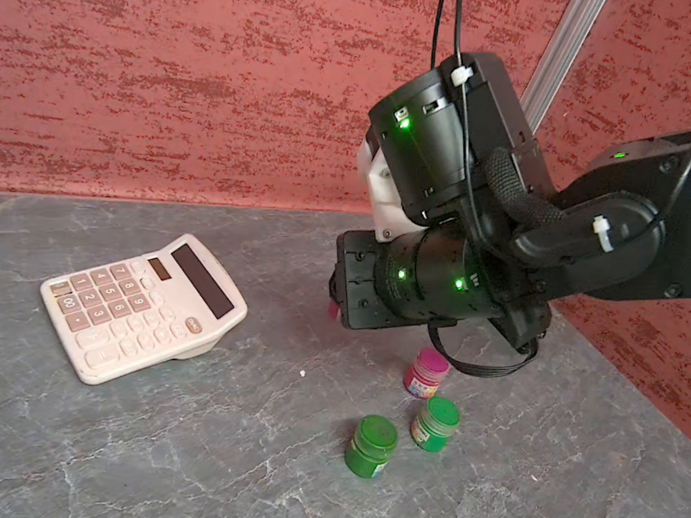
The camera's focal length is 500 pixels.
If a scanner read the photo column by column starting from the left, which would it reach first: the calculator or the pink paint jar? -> The calculator.
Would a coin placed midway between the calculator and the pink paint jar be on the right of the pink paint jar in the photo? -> No.
